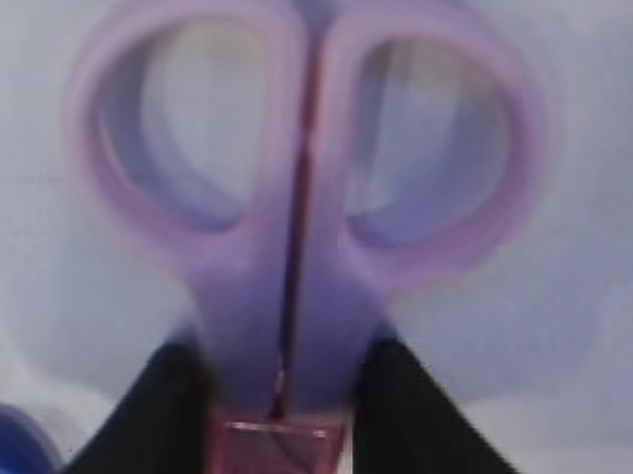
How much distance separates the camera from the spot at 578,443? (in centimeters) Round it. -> 12 cm
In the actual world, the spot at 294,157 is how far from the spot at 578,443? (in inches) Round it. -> 2 in
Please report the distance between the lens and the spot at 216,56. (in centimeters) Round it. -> 10 cm
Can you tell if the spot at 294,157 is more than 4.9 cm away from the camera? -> Yes
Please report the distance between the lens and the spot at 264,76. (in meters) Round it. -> 0.10 m
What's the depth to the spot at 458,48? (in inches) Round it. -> 4 in
